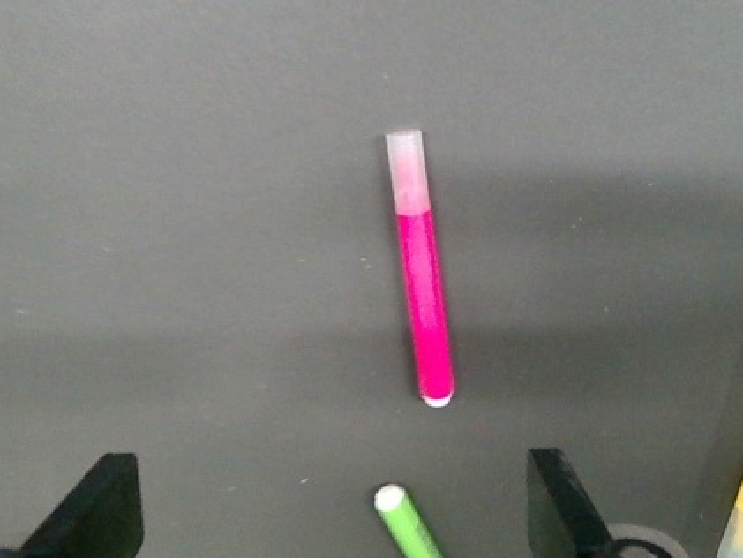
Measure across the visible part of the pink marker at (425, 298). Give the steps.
True size ≈ 13.0 cm
Opposite edges: (403, 131), (439, 404)
Size in the image = √((439 − 403)² + (404 − 131)²) = 275 px
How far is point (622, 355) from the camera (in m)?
0.33
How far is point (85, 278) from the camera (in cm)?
31.5
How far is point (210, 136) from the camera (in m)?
0.30
